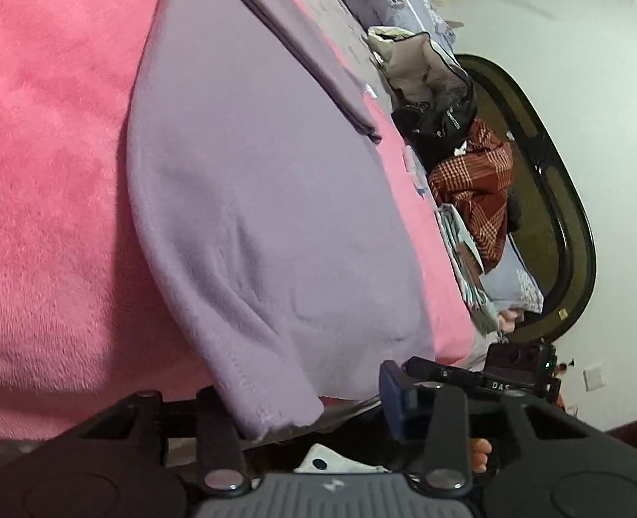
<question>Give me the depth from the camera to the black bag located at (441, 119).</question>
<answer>Around 0.884 metres.</answer>
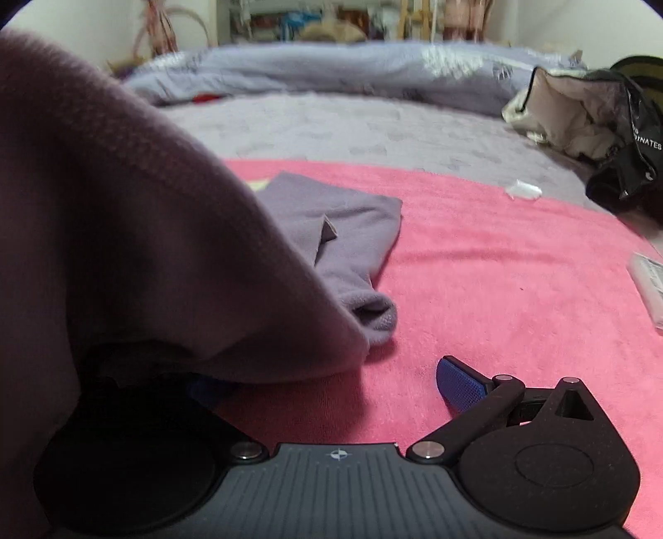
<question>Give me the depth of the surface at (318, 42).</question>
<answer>Around 1.271 metres.</answer>
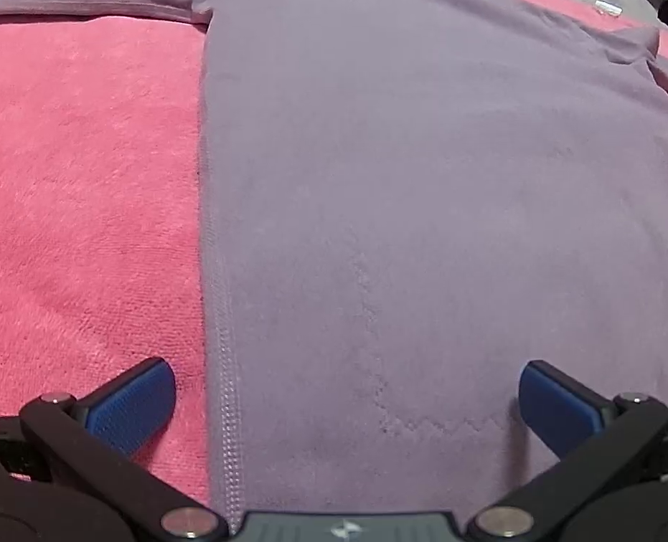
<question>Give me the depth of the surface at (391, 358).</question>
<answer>Around 0.159 metres.</answer>
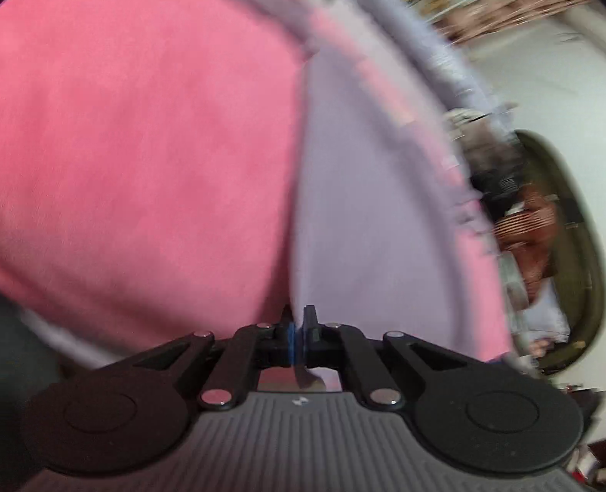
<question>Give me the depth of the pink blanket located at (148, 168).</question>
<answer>Around 0.130 metres.</answer>
